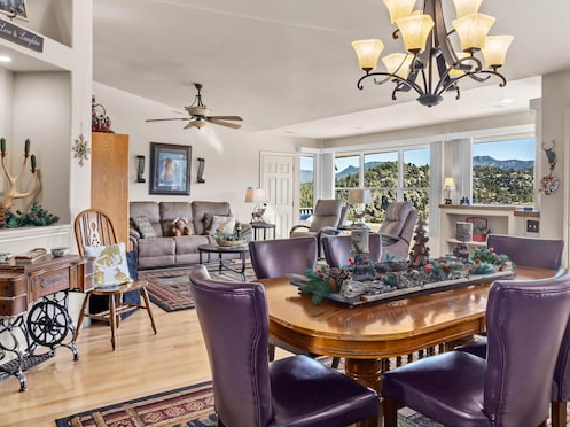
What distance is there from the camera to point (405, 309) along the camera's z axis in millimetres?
1759

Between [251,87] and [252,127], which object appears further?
[252,127]

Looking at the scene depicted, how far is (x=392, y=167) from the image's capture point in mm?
9058

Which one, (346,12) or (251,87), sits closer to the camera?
(346,12)

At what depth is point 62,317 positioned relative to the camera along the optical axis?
3.48m

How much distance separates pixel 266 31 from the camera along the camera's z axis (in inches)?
159

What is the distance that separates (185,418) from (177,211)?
19.1 ft

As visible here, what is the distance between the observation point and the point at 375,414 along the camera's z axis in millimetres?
1618

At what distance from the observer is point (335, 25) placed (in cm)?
370

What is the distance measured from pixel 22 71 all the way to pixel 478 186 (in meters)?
6.63

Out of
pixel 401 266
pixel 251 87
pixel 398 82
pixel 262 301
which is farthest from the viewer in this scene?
pixel 251 87

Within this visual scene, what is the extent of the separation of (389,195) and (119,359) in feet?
22.9

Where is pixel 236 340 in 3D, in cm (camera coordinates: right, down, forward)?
(-15, 40, 141)

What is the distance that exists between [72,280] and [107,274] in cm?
49

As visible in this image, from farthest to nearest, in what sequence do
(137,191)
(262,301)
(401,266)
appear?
(137,191), (401,266), (262,301)

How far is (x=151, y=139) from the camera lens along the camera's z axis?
799cm

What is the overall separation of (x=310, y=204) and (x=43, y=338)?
309 inches

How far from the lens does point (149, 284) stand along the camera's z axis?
5.80 metres

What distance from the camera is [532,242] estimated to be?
113 inches

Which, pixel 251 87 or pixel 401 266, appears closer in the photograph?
pixel 401 266

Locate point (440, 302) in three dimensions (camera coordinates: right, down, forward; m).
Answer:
(0.67, 0.38, 1.86)

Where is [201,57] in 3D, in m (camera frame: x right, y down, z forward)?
(-0.93, -1.74, 5.05)

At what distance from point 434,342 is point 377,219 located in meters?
8.00
